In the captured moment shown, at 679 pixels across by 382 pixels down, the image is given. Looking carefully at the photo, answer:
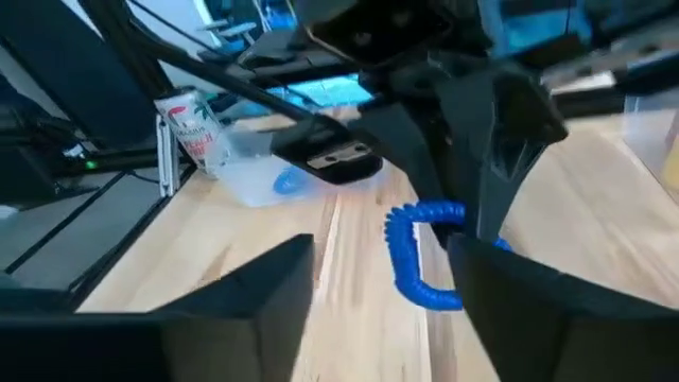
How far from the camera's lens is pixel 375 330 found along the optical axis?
0.960 feet

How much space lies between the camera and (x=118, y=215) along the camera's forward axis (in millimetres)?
514

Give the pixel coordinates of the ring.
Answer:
(412, 256)

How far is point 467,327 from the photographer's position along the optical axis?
28.0 cm

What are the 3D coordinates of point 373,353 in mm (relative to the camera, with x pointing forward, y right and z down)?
(277, 22, 128)

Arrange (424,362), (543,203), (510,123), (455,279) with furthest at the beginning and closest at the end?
(543,203) > (424,362) > (510,123) > (455,279)

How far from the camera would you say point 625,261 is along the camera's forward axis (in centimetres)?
29.6

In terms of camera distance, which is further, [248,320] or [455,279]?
[455,279]

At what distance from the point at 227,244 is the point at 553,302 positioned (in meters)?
0.398

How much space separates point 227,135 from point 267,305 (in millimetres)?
507

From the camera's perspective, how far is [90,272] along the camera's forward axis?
0.422 metres

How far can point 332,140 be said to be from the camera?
20.4 centimetres

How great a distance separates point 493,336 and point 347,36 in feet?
0.418

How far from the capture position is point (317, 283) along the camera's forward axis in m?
0.344

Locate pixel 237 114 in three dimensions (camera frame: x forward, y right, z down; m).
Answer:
(0.571, -0.178, -0.127)

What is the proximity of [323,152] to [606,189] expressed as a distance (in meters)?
0.331

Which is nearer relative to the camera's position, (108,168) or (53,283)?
(53,283)

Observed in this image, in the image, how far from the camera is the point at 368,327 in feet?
0.972
